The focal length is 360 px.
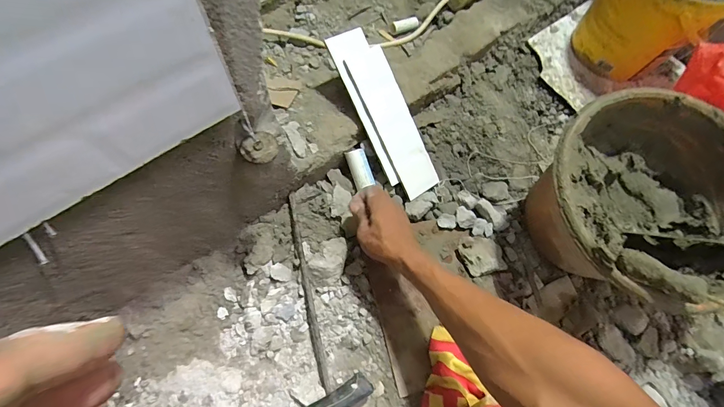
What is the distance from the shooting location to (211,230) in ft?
1.63

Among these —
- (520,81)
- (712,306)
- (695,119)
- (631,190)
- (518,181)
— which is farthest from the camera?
(520,81)

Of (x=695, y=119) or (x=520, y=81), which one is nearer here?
(x=695, y=119)

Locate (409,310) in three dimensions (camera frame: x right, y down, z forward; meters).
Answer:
(0.071, 0.163, 0.548)

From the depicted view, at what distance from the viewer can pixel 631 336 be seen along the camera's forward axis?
1.846ft

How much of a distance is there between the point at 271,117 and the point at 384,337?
0.34 m

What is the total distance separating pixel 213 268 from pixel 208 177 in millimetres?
190

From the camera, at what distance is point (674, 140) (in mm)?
506

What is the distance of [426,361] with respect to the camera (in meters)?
0.52

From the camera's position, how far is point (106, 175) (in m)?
0.30

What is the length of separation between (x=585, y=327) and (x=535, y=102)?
1.361 feet

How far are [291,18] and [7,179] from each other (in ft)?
1.86

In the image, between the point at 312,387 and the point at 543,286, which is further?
the point at 543,286

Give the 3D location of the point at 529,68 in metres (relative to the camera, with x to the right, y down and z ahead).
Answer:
(0.333, -0.268, 0.719)

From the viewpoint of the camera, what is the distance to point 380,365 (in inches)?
20.09

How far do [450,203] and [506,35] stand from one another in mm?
375

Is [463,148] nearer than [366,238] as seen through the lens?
No

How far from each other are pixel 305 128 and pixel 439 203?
262 mm

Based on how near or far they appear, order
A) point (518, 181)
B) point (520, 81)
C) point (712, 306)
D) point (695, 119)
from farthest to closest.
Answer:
1. point (520, 81)
2. point (518, 181)
3. point (695, 119)
4. point (712, 306)

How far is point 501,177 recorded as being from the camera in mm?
652

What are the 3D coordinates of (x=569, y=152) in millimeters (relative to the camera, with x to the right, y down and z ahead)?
(256, -63, 446)

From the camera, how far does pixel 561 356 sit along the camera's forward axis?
0.958 feet

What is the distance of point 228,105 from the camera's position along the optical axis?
331 millimetres
